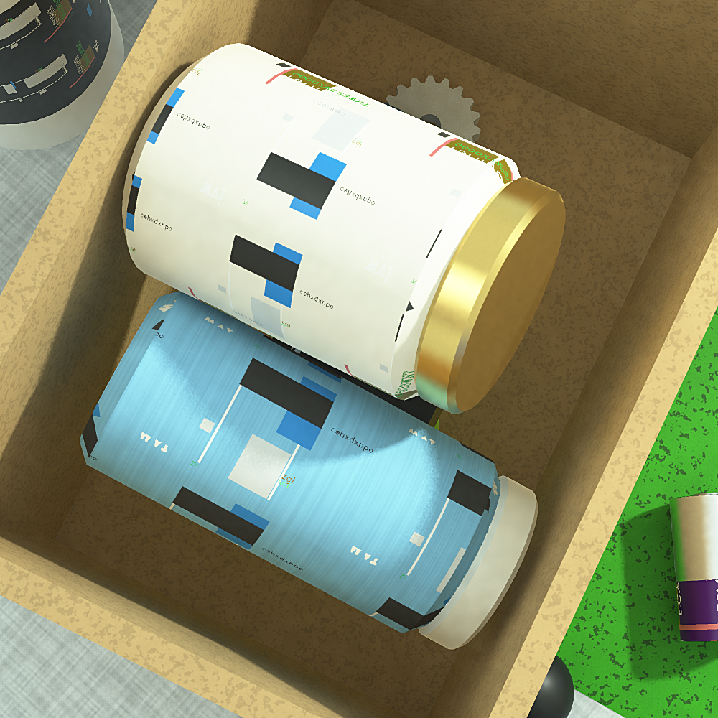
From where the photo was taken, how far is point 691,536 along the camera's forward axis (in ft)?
2.185

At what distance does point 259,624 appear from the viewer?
0.685 m

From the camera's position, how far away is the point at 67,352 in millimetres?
556

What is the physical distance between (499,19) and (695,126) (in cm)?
9.6

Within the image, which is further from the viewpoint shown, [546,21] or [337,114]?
[546,21]

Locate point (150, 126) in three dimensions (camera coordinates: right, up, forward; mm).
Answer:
(-66, 74, 501)

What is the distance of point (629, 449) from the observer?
1.573 ft

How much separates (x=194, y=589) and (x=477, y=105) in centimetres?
25.3

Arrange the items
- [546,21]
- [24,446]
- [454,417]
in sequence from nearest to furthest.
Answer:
[24,446], [546,21], [454,417]

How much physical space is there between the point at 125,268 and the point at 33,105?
12.0 cm

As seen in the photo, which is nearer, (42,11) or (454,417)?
(42,11)

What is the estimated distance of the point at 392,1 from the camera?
70.5 centimetres

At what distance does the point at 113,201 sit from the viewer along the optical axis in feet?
1.707

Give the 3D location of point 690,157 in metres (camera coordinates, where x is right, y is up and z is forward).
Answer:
(0.151, 0.091, 0.716)

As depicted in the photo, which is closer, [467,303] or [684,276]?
[467,303]

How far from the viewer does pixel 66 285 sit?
51.3cm

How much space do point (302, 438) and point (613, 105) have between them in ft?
0.867

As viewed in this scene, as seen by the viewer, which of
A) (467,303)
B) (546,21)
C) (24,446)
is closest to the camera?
(467,303)

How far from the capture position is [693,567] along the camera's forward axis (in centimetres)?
66.4

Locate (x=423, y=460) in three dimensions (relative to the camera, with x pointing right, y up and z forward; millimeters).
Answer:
(22, -34, 529)

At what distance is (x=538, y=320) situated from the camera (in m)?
0.705

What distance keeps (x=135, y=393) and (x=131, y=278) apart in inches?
3.84

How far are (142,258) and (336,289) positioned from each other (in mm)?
77
